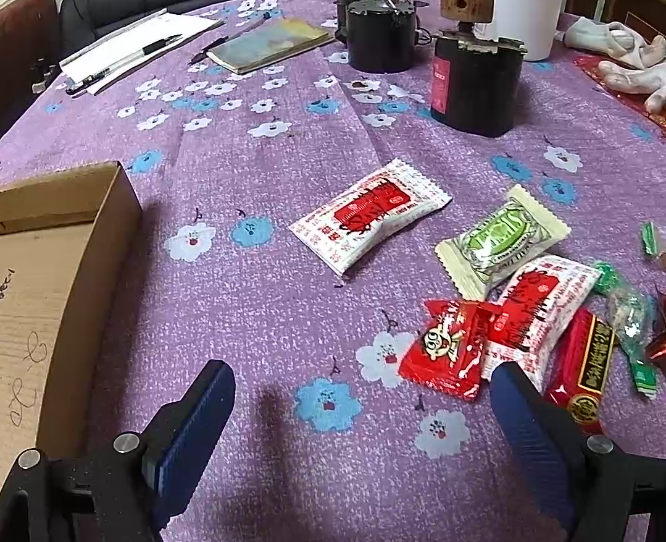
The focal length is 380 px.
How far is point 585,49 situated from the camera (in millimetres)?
302

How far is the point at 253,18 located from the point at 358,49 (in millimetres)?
216

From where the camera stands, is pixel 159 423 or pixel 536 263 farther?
pixel 536 263

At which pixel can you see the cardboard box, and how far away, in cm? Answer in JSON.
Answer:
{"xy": [115, 230], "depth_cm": 16.1}

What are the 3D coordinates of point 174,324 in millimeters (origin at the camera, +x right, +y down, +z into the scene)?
(-69, 23, 154)

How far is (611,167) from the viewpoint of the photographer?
0.646 ft

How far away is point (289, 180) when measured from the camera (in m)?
0.199

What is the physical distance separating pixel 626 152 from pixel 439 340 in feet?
0.698

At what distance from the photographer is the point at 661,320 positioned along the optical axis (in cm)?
11.5

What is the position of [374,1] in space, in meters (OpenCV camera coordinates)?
(0.030, -0.222, 0.254)

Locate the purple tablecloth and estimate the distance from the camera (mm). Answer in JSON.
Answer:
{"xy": [245, 317], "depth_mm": 154}

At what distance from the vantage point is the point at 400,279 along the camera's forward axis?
0.525 ft

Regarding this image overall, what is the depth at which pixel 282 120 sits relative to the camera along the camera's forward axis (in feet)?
0.777

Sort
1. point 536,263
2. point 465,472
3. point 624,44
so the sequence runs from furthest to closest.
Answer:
point 624,44 → point 536,263 → point 465,472

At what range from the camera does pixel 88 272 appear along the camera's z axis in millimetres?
136

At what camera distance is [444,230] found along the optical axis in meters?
0.173

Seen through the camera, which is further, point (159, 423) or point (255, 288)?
point (255, 288)

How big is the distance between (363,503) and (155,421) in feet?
0.238

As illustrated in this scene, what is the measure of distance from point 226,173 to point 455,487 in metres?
0.192
